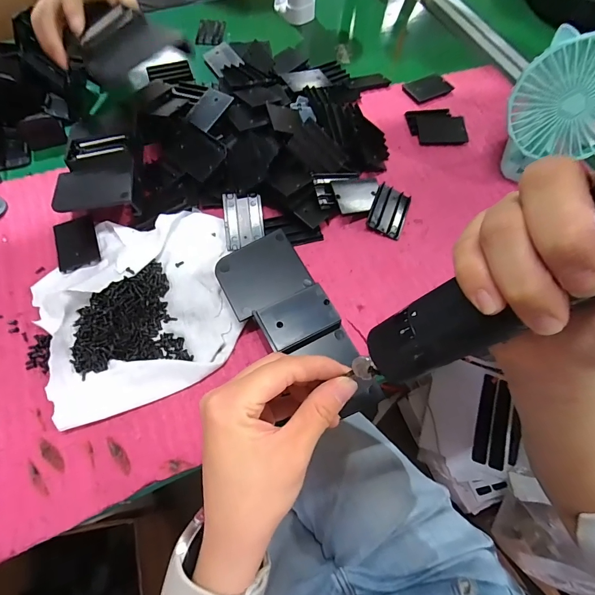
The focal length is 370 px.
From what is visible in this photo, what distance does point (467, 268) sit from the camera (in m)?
0.148

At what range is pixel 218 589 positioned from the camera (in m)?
0.194

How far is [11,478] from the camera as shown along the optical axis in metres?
0.261

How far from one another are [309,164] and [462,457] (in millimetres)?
821

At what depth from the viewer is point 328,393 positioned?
22.1 centimetres

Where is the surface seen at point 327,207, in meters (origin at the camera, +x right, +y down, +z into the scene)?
(0.029, -0.087, 0.355)

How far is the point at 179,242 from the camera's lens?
0.341 metres

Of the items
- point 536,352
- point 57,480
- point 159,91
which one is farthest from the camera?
point 159,91

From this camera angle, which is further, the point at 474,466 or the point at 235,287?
the point at 474,466

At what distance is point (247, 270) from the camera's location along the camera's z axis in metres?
0.312

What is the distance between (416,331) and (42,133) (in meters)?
0.446

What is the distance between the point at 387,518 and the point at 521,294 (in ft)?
1.253

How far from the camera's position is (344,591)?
385 mm

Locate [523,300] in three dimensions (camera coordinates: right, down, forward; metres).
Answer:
(0.081, 0.001, 0.131)

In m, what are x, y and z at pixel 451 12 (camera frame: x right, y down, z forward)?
(0.234, -0.435, 0.561)

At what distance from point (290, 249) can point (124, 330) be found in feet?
0.505

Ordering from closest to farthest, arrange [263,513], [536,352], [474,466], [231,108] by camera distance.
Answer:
[536,352]
[263,513]
[231,108]
[474,466]

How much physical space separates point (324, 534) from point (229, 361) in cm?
27.4

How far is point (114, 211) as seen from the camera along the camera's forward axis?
0.364 metres

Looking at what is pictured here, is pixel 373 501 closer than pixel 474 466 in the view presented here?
Yes

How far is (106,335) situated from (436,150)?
15.24 inches

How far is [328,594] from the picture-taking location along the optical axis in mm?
381

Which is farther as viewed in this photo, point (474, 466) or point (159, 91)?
point (474, 466)
